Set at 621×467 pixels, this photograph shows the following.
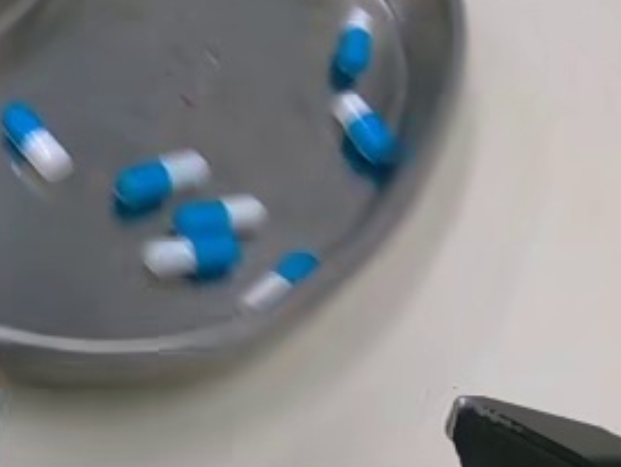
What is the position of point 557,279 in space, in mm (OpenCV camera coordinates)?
(58, 12, 224)

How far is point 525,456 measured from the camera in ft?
0.286

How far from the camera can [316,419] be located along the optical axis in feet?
0.588

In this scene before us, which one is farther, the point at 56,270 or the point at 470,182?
the point at 470,182

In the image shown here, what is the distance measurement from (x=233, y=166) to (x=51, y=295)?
2.30 inches

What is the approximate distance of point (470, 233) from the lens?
0.224 metres

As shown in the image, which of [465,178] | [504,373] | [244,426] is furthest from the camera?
[465,178]

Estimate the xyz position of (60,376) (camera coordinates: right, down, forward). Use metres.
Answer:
(-0.044, 0.025, 0.151)

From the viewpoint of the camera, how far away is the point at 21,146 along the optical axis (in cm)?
19.3

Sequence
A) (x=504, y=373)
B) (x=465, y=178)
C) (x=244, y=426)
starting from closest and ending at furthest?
1. (x=244, y=426)
2. (x=504, y=373)
3. (x=465, y=178)

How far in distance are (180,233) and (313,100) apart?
6.2 centimetres

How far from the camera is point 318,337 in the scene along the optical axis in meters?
0.192

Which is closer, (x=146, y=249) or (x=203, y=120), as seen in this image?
(x=146, y=249)

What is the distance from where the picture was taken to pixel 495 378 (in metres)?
0.199

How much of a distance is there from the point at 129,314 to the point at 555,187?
0.393 ft

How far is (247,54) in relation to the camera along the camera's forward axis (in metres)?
0.238

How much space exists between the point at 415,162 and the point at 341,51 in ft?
0.168

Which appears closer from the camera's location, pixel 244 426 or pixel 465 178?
pixel 244 426

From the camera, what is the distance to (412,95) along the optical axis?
0.770 ft

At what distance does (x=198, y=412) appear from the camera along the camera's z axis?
0.566 feet

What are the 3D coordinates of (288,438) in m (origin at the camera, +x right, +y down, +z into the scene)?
(-0.004, 0.040, 0.175)

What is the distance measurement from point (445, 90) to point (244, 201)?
5.7cm

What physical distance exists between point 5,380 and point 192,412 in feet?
0.121
